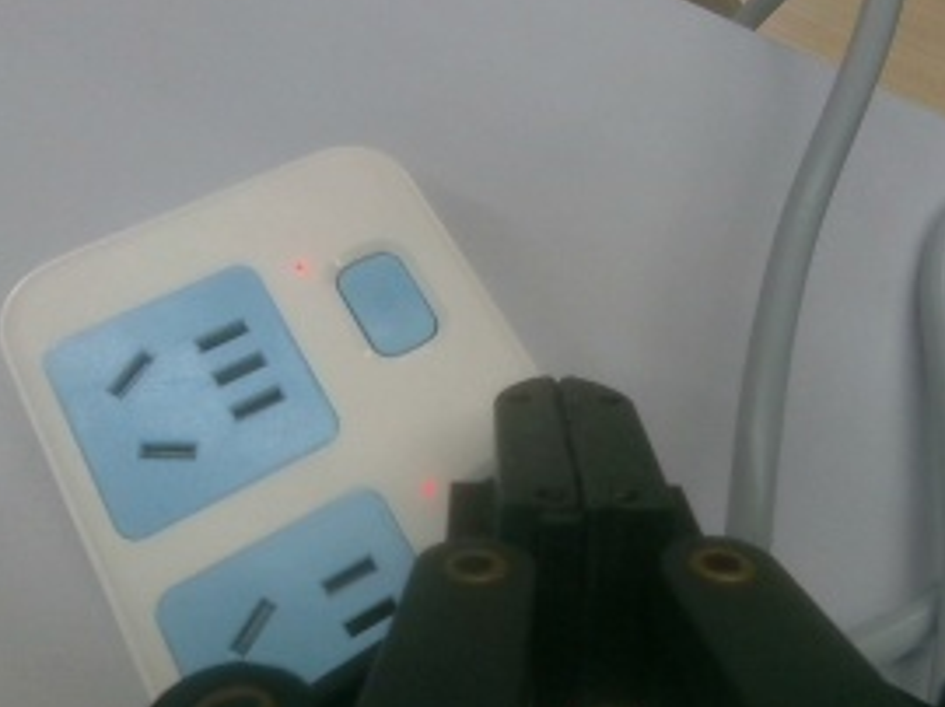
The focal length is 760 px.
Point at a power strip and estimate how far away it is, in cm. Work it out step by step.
Position in the image: (222, 428)
Edge pixels: (75, 515), (510, 331)
Size in the image = √((510 − 75)² + (515 − 331)²) = 472 px
Actual size ≈ 6.9 cm
Distance = focal length × actual size / size in the image = 760 × 6.9 / 472 = 11.1 cm
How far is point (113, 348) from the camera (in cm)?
11.5
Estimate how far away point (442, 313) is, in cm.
12.2
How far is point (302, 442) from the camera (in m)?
0.11
